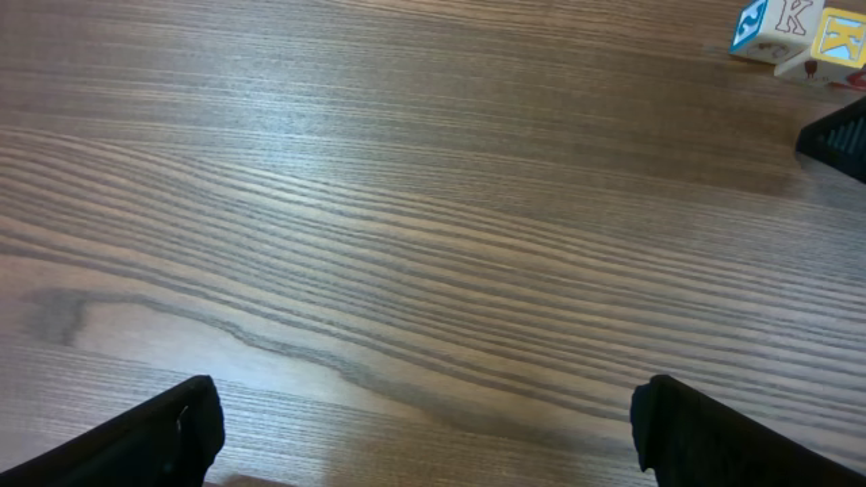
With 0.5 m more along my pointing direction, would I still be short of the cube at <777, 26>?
No.
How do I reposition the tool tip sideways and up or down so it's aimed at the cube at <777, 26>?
0.198 m to the right / 0.075 m up.
